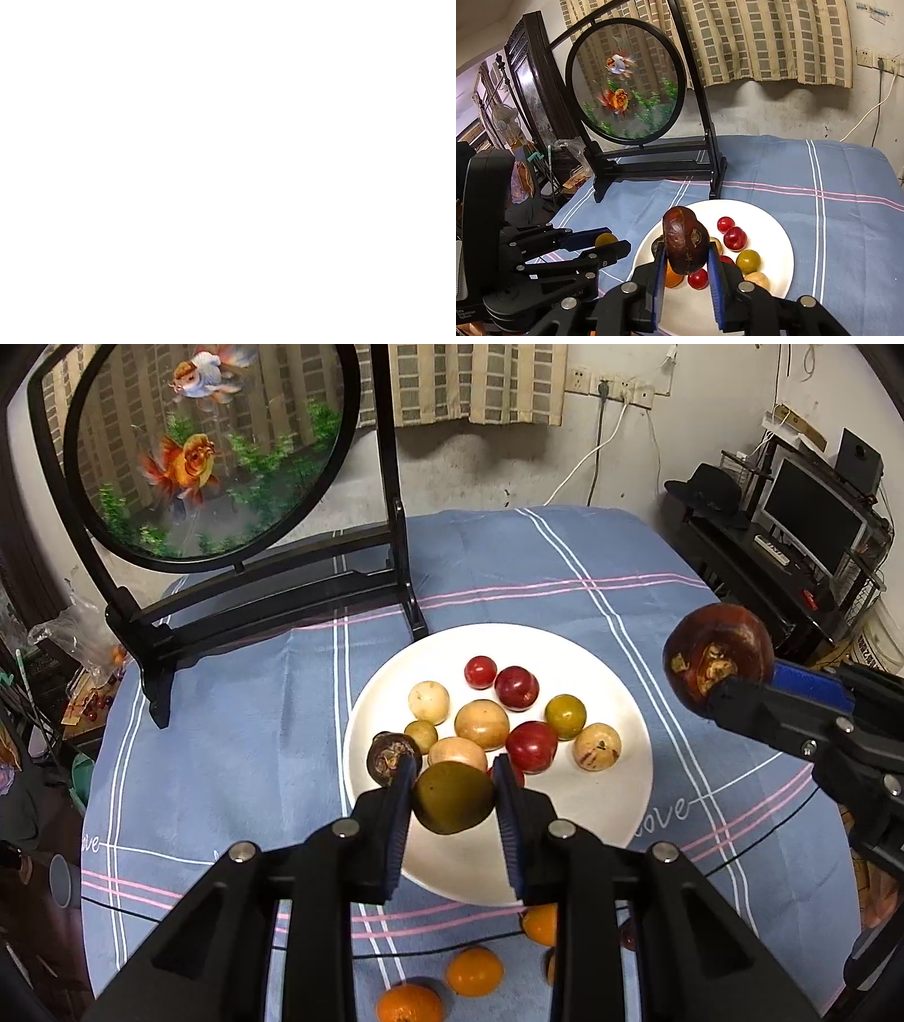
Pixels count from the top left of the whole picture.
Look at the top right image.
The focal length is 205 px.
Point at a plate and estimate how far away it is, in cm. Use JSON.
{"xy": [777, 242], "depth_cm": 29.6}
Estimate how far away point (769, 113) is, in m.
0.923
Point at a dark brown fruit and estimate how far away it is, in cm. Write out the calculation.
Pixel: (685, 246)
Edges: (680, 206), (693, 272)
Size in pixels = sqrt((693 - 680)**2 + (272 - 206)**2) = 67 px
Actual size ~ 3.9 cm
Distance = focal length * actual size / size in pixels = 205 * 3.9 / 67 = 11.9 cm
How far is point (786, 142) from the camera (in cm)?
49.4
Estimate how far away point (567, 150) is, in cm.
142.7
